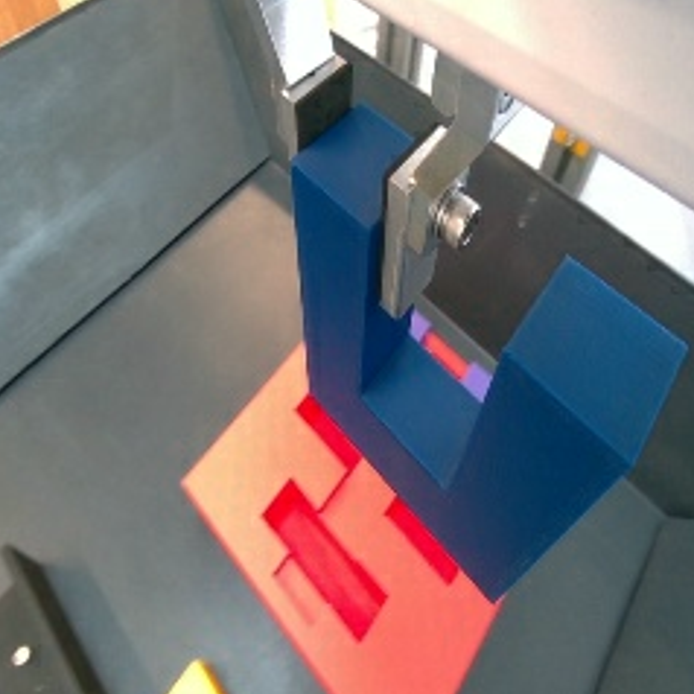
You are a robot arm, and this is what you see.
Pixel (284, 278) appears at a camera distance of 52.7 centimetres.
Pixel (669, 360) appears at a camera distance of 10.3 centimetres.
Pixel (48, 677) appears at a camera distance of 34.9 centimetres.
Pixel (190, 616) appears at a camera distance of 37.7 centimetres.
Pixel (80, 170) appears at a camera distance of 48.5 centimetres.
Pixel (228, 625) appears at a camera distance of 37.6 centimetres.
